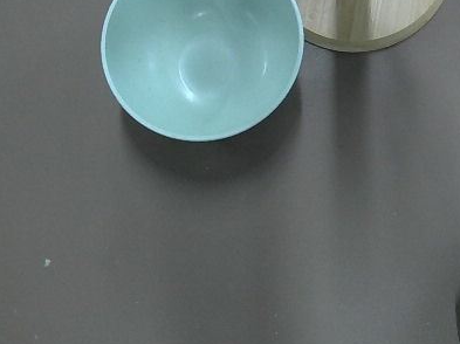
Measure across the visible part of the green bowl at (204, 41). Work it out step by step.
Real span ≈ 13.3 cm
Edges: (101, 43), (302, 43)
Span in pixels = 302 − 101 = 201 px
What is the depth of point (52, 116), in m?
0.411
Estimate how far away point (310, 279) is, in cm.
38.2
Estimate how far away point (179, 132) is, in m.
0.357
